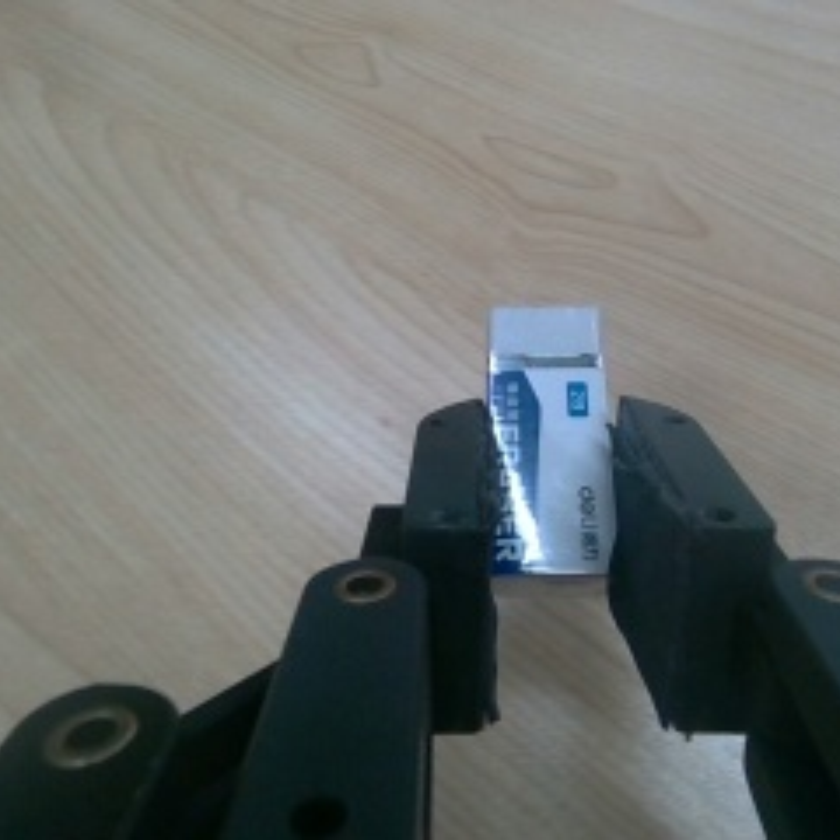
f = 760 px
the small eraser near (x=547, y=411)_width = 1.4 centimeters
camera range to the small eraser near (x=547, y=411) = 9.6 centimeters
